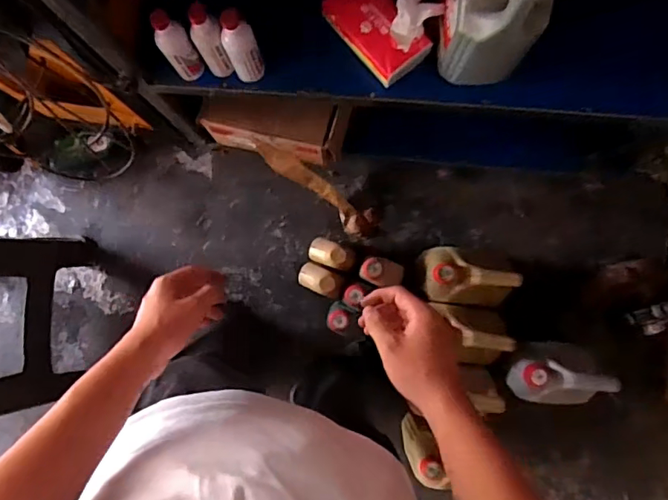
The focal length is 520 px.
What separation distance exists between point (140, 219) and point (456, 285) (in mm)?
878

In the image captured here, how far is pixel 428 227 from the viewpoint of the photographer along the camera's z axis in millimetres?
1426

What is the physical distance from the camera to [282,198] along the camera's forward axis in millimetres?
1406

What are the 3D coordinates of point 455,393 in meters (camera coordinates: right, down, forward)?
(0.107, 0.130, 0.487)

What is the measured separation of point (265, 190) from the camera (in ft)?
4.625

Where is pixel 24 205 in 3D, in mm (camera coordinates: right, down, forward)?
(-914, -134, 1432)

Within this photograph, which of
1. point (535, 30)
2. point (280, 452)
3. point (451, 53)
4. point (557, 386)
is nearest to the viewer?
point (280, 452)

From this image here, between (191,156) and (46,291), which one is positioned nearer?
(46,291)

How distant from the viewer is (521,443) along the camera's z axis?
1374 mm

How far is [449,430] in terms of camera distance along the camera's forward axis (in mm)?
476

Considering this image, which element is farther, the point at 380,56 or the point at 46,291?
the point at 46,291

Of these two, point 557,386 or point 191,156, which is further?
point 191,156

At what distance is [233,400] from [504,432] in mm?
1040

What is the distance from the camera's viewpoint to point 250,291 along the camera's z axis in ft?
4.618

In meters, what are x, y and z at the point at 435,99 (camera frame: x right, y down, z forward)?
(0.171, -0.262, 0.931)

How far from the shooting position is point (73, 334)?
1.397 meters

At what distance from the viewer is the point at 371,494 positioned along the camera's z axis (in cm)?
44.1

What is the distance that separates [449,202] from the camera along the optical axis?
1.424 meters

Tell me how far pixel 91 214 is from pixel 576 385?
4.235 ft

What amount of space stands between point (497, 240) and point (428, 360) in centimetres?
96.6

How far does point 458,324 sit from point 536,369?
0.174 m

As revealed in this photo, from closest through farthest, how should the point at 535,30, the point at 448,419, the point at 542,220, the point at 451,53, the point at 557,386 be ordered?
1. the point at 448,419
2. the point at 535,30
3. the point at 451,53
4. the point at 557,386
5. the point at 542,220

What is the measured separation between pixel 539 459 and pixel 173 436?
1.184 metres
